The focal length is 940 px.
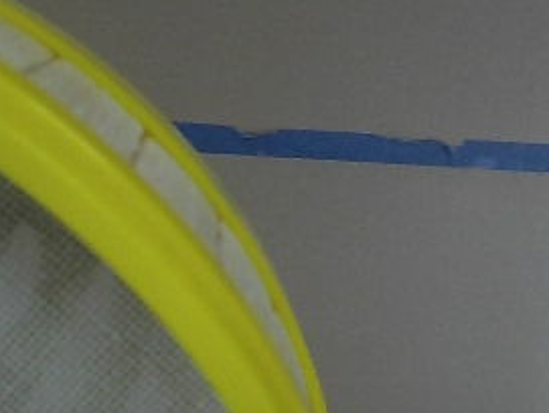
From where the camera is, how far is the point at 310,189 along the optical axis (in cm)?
32.5

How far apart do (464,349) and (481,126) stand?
0.267 ft

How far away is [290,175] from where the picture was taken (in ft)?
1.063

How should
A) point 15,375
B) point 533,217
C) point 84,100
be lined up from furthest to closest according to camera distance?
point 533,217
point 15,375
point 84,100

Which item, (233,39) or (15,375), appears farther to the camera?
(233,39)

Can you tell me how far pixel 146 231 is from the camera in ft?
0.383

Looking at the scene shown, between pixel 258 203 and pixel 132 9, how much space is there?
77 millimetres

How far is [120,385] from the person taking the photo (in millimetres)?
160

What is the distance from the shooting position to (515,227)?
1.097ft

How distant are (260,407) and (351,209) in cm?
20.9

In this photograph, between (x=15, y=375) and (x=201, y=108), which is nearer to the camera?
(x=15, y=375)

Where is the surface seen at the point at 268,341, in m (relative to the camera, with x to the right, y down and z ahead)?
(-0.001, 0.019, 0.128)

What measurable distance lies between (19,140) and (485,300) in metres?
0.256

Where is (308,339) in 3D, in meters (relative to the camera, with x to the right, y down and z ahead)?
(0.012, 0.048, 0.337)

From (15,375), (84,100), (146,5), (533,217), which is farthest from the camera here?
(533,217)

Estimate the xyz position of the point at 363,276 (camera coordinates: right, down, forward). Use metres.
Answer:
(0.032, 0.025, 0.333)

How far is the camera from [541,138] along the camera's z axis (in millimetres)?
329

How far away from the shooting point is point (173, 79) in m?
0.315

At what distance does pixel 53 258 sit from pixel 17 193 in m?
0.012

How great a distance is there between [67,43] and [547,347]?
253 mm

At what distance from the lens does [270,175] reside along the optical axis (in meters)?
0.323

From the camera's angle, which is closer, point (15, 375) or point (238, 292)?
point (238, 292)

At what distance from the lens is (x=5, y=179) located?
14.8 cm
